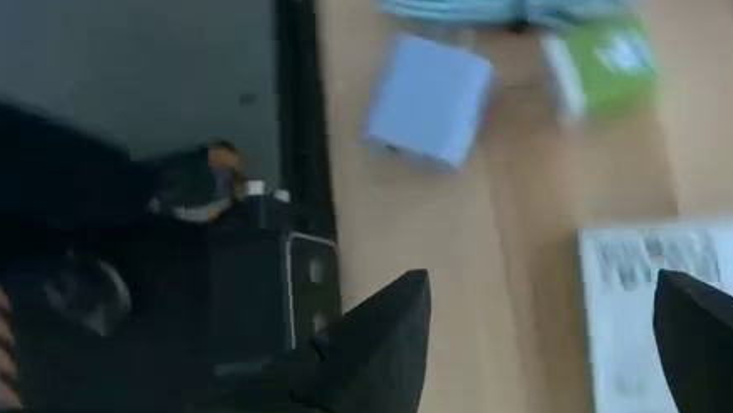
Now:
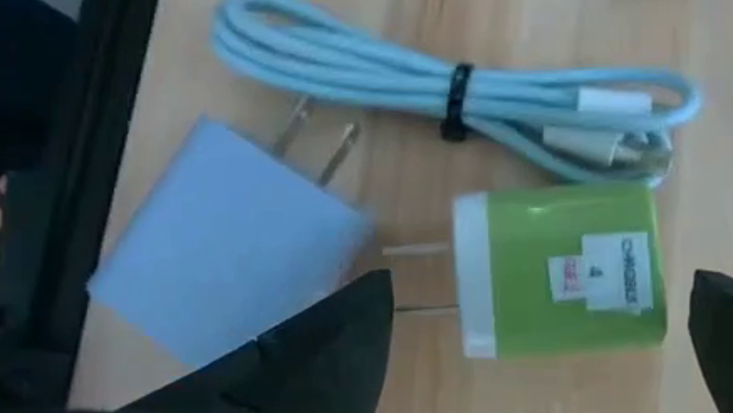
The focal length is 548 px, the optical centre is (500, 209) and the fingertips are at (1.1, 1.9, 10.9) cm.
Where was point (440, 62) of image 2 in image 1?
out of view
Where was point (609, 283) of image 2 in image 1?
[630, 59]
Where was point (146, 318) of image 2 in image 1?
[401, 133]
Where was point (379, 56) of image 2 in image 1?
out of view
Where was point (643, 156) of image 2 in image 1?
[623, 14]
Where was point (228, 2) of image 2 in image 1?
out of view
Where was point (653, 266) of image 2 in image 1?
[648, 49]
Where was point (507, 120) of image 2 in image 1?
[550, 11]
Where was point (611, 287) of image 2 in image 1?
[632, 60]
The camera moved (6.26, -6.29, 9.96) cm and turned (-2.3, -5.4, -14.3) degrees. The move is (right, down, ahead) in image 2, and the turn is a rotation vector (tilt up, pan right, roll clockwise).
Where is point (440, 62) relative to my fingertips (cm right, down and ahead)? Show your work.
Same point in image 1: out of view, so can't triangulate
Depth ≈ 12.9 cm
Right of the camera = (x - centre x) · depth / focal length = (440 - 500) · 12.9 / 548 = -1.4 cm
Down from the camera = (y - centre y) · depth / focal length = (62 - 209) · 12.9 / 548 = -3.5 cm
Offset = (right, down, depth) - fingertips = (-1.4, -3.5, 12.9) - (1.1, 1.9, 10.9) = (-2.5, -5.4, 2.0) cm
Is that point where the fingertips would close? no
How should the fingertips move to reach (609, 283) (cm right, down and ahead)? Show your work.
Same point in image 1: (630, 59)
Lens distortion: small
Corrected for the turn = (630, 59) rotated by (2.3, 5.4, 14.3) degrees = (725, 75)
Parallax in y = 75 - 283 = -208 px
Pixels from centre = 75 - 209 = -134 px
Depth = (focal length · move down - pixels from centre · move ahead) / parallax = (548 · (-6.29) - (-134) · 9.96) / (-208) = (-3446.92 - (-1334.64)) / (-208) = -2112.28 / (-208) = 10.2 cm
Right of the camera = (x - centre x) · depth / focal length = (609 - 500) · 10.2 / 548 = 2.0 cm
Down from the camera = (y - centre y) · depth / focal length = (283 - 209) · 10.2 / 548 = 1.4 cm
Offset = (right, down, depth) - fingertips = (2.0, 1.4, 10.2) - (1.1, 1.9, 10.9) = (0.9, -0.5, -0.7) cm
Is that point where the fingertips would close? yes
